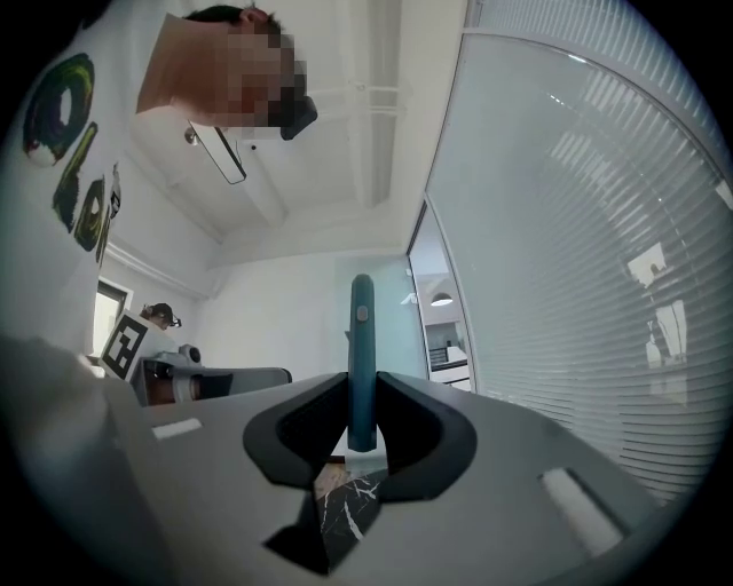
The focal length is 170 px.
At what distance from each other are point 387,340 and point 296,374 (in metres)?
1.052

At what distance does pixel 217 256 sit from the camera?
230.0cm

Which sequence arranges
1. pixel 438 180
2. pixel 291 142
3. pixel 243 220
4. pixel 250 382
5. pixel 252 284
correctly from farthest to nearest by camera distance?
pixel 243 220
pixel 252 284
pixel 291 142
pixel 438 180
pixel 250 382

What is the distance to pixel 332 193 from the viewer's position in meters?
2.425

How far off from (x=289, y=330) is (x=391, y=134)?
2.589 m

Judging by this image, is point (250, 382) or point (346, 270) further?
point (346, 270)

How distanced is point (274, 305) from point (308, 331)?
0.567 meters

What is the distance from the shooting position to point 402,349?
170.8 cm

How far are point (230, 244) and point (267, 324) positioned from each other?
167.1 centimetres

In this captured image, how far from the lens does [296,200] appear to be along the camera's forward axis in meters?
2.408

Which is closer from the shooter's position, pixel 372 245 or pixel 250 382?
pixel 250 382

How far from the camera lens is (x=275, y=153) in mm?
1659

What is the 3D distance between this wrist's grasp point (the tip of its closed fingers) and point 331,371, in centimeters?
178.1

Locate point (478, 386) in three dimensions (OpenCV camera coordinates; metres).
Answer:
(0.587, 0.518, 0.752)

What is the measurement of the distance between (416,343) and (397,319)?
12.61 inches

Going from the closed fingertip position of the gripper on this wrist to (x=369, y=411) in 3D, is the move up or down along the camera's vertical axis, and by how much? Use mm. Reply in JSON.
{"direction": "down", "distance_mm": 21}

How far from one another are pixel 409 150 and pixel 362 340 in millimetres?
1836

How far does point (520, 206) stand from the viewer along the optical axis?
0.450 meters

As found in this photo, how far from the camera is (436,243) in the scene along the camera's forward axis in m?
1.730

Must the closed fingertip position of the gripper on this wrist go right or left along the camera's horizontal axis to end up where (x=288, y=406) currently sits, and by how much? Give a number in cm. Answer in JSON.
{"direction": "left", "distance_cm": 2.7}

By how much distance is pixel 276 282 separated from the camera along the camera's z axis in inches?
80.62

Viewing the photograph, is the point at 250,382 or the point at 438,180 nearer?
the point at 250,382

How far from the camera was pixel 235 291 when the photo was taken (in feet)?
6.656

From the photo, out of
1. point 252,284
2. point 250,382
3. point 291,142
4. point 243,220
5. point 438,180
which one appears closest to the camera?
point 250,382

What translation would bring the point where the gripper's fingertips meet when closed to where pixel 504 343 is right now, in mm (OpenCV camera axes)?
(584, 179, 490)

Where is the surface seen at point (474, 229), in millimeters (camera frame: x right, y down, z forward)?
(528, -294, 746)

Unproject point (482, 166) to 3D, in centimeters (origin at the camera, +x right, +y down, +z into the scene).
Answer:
(50.9, -54.2, 58.2)
